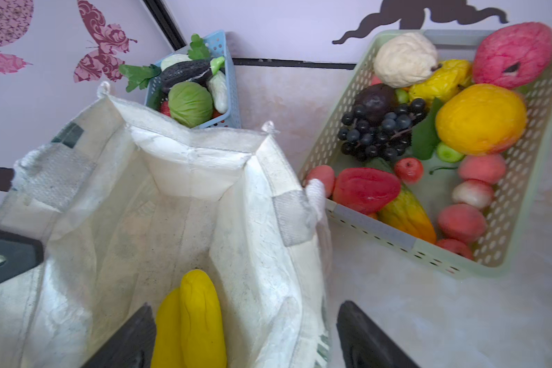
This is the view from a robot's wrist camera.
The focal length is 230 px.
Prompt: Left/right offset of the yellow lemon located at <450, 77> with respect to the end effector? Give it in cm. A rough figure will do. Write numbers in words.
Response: Twenty-eight centimetres right

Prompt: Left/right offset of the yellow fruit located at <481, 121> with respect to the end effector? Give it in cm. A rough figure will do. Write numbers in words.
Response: Twenty-five centimetres right

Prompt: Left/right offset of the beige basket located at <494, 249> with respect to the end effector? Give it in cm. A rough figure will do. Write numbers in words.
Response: Twenty-three centimetres right

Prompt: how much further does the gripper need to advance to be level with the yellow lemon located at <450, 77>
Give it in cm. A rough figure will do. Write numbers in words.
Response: Twenty-seven centimetres

